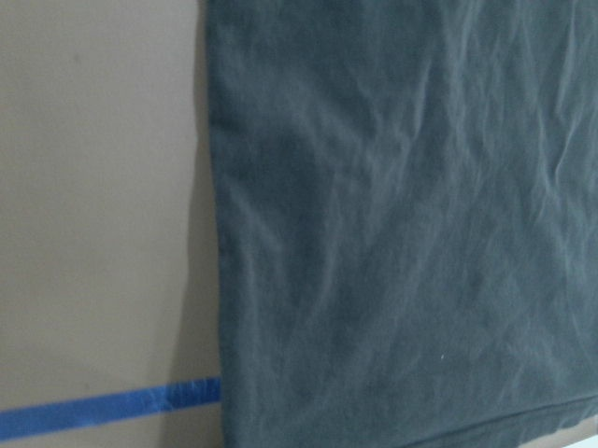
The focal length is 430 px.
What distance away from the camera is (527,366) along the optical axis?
231 mm

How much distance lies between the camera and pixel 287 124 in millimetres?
154

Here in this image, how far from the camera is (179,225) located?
0.480ft

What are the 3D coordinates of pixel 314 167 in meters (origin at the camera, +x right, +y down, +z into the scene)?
(0.005, -0.022, 0.159)

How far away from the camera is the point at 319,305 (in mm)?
167

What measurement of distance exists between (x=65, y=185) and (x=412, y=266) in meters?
0.137

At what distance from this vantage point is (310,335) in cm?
16.7

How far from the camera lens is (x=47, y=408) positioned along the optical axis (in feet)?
0.435

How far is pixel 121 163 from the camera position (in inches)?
5.35

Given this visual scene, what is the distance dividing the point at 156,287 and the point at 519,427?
0.717 feet

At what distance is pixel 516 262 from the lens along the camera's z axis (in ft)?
0.737

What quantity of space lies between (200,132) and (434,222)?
0.109m

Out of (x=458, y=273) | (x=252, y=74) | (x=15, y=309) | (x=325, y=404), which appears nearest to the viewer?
(x=15, y=309)

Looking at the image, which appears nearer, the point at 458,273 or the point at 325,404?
the point at 325,404

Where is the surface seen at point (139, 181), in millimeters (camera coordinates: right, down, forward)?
(-51, -14, 139)

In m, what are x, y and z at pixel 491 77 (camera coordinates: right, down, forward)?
(0.089, -0.070, 0.203)

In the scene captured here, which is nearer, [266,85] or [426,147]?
[266,85]

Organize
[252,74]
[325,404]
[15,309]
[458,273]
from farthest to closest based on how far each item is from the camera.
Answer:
[458,273]
[325,404]
[252,74]
[15,309]

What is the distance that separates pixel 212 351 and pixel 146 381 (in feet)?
0.078

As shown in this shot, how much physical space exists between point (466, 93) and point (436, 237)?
0.218 ft

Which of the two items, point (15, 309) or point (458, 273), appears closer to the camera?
point (15, 309)

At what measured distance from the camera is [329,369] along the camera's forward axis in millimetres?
172

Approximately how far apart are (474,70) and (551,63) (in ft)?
0.188
